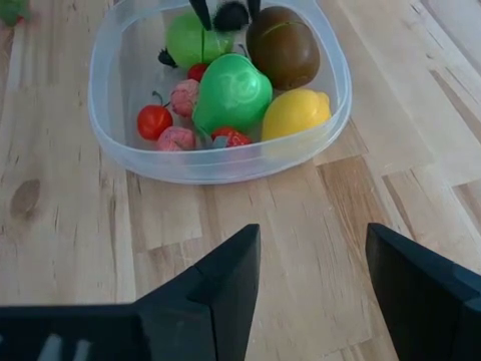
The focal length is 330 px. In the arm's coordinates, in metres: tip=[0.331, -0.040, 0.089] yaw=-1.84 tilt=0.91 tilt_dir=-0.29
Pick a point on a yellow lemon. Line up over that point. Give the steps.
Yellow lemon: pixel (297, 111)
Going straight down, the gripper lands at: (300, 300)
Error right in the image ≈ -0.002 m
Error up in the image ≈ 0.105 m
Image right, in the arm's axes = (cos(yaw), sin(yaw)) = (cos(-1.84), sin(-1.84)) = (-0.266, -0.964)
Image up, in the arm's axes = (-sin(yaw), cos(yaw)) = (0.964, -0.266)
Move = error right * image right + error up * image up = -0.002 * (-0.266, -0.964) + 0.105 * (0.964, -0.266) = (0.102, -0.026) m
Goal = tip + move = (0.331, -0.040) + (0.102, -0.026) = (0.433, -0.066) m
Length of the move = sqrt(0.102^2 + (-0.026)^2) = 0.105 m
Lined up before moving (within 0.02 m)? 0.105 >= 0.02, so no
